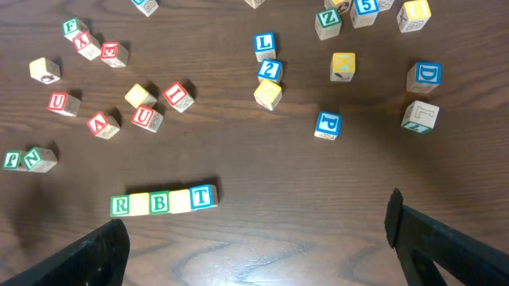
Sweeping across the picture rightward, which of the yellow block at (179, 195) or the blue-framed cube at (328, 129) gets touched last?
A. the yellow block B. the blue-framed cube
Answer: B.
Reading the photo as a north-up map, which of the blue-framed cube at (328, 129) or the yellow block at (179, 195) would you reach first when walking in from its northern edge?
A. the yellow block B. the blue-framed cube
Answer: B.
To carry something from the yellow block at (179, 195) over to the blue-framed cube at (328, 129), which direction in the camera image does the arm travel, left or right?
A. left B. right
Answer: B.
